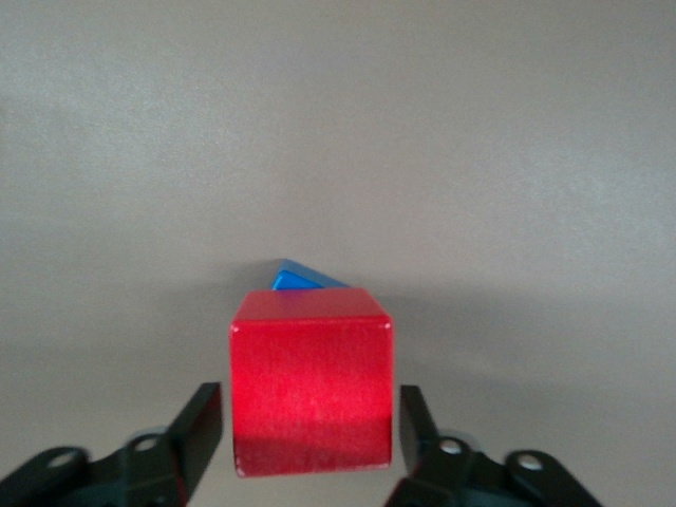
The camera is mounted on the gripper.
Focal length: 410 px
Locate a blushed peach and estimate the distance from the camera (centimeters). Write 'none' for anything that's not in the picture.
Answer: none
